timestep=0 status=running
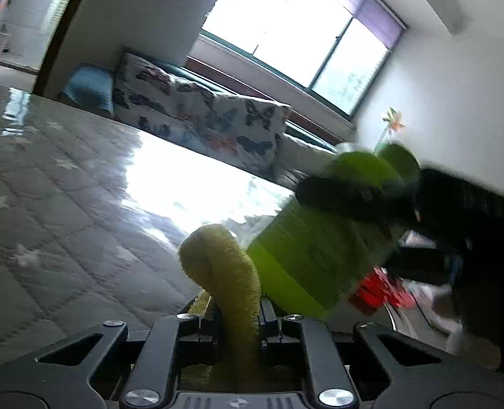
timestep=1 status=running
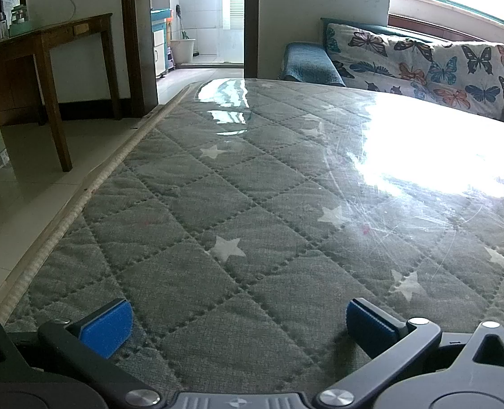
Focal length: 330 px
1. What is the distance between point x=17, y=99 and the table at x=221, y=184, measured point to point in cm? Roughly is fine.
About 272cm.
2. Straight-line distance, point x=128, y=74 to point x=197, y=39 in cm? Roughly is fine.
About 204cm.
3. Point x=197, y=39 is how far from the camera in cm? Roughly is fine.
About 368cm.
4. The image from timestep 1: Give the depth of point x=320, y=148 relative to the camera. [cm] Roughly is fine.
About 30cm.
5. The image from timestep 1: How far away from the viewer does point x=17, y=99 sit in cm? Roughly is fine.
About 207cm.
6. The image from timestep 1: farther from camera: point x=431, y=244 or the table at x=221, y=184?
The table at x=221, y=184.
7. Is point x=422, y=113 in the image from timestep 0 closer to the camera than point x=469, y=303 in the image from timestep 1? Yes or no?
No.
